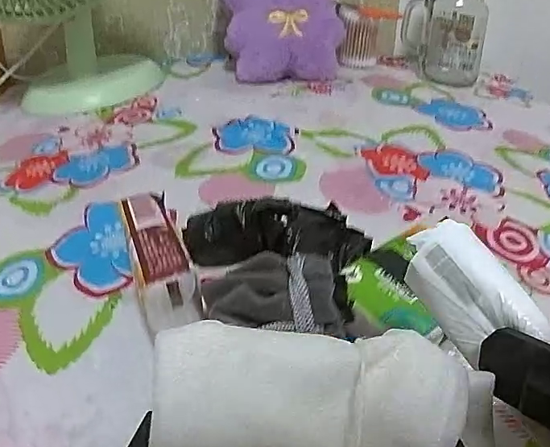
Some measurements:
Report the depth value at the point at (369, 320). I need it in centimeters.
20.9 cm

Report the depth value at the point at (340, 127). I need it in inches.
17.5 in

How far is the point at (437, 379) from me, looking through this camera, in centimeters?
10.1 cm

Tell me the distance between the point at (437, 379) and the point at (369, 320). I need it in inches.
4.3 in

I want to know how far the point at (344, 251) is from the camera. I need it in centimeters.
25.1 cm

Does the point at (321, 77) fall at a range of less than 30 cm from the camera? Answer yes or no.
no

